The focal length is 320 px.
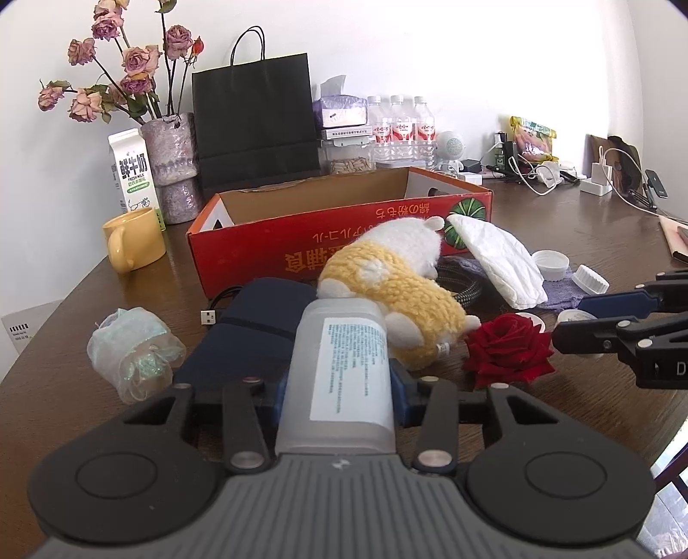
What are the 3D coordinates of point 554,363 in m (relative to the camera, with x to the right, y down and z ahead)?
(0.146, 0.053, 0.181)

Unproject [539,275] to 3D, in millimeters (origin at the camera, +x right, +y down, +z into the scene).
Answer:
(175, -11, 247)

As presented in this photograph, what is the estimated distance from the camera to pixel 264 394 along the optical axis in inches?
3.84

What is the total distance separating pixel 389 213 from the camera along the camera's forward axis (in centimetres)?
30.6

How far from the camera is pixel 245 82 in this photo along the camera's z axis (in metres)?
0.548

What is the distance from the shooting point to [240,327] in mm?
197

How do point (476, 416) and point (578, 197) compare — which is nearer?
point (476, 416)

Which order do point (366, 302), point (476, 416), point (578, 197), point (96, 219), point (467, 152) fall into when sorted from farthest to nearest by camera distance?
point (467, 152) → point (96, 219) → point (578, 197) → point (366, 302) → point (476, 416)

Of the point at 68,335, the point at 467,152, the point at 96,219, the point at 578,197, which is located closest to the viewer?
the point at 68,335

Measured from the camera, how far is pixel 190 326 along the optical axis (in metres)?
0.268

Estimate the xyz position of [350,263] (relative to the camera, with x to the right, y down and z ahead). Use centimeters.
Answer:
(0.5, -1.5, 20.0)

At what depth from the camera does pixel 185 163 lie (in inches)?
22.95

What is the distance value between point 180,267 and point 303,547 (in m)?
0.422

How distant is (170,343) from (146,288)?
21.4 centimetres

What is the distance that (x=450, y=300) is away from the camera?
0.185 meters

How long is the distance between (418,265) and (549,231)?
0.319 m

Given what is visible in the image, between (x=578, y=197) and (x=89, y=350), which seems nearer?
(x=89, y=350)

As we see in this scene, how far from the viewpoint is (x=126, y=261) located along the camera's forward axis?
374 mm

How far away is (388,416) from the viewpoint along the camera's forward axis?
9.8 centimetres

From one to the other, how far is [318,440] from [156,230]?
1.520 feet

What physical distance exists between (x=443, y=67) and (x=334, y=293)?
83.4 centimetres

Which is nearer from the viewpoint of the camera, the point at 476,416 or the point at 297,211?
the point at 476,416

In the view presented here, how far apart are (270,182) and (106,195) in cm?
46.5
